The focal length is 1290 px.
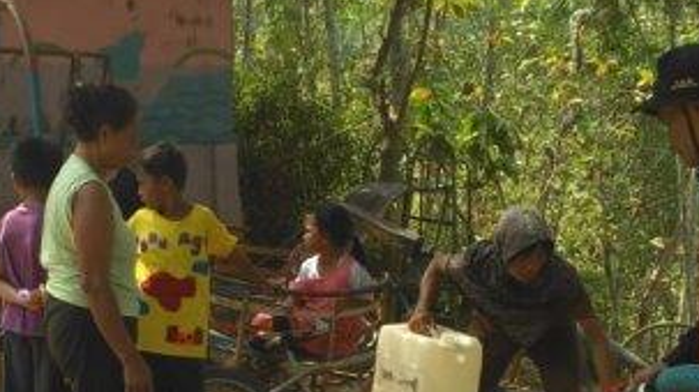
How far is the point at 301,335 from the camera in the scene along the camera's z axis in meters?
6.50

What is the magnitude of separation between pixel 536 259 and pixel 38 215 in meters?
2.14

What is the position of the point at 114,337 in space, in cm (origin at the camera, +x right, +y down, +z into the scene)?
(-78, 47, 419)

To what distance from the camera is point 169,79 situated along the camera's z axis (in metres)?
11.3

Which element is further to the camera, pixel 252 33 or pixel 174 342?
pixel 252 33

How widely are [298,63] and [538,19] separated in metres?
4.12

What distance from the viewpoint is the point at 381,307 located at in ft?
23.2

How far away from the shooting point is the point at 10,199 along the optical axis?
10.3m

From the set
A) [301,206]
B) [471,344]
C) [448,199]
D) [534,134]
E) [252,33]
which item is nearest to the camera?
[471,344]

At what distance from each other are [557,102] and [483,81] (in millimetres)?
1586

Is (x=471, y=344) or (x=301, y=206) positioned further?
(x=301, y=206)

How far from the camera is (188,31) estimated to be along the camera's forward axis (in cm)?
1135

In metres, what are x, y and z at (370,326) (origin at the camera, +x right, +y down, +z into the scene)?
(0.11, 0.68, 6.72)

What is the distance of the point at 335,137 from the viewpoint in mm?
12468

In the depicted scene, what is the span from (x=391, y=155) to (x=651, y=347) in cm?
291

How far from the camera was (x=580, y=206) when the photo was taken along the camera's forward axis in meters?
14.8

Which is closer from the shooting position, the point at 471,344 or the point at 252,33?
the point at 471,344

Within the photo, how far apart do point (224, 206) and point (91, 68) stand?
169cm

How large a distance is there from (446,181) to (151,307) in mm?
5761

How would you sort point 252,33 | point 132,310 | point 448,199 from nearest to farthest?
point 132,310, point 448,199, point 252,33

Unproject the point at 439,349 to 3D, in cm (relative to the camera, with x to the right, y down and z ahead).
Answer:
(38, 65, 545)

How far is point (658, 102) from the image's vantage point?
355cm

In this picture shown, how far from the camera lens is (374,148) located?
11.5 m
